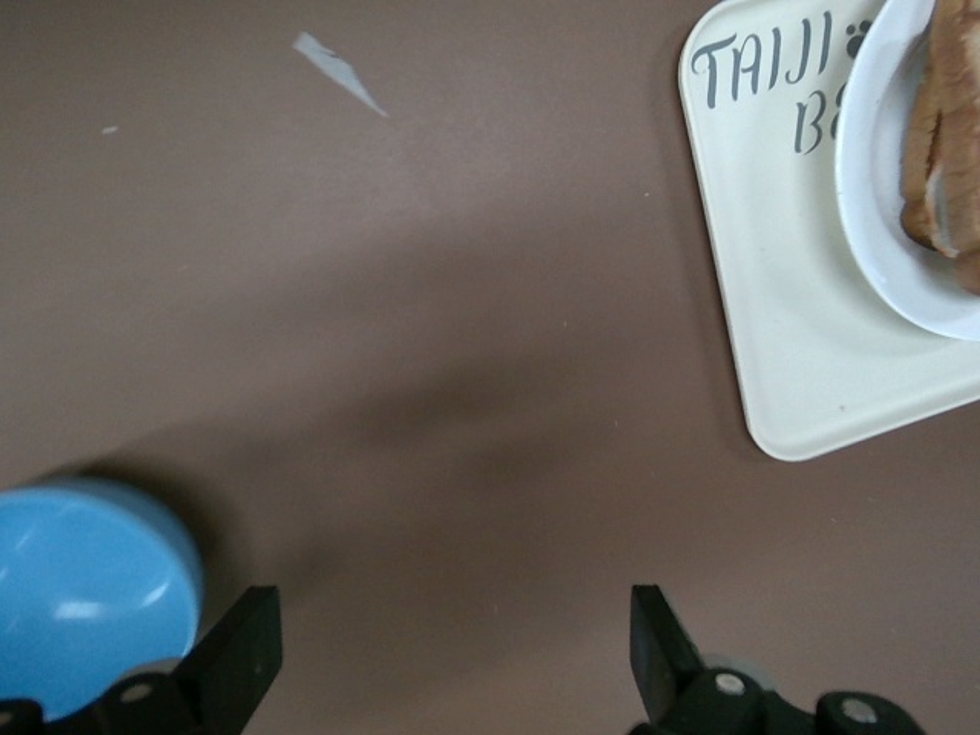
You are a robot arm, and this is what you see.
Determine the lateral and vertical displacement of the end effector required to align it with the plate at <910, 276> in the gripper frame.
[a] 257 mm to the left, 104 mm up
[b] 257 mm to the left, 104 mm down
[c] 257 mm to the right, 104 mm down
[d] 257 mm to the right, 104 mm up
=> d
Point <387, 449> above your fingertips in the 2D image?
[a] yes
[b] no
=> a
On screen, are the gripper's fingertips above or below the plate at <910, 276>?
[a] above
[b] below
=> b
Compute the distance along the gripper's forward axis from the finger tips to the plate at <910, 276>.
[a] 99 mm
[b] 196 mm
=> b
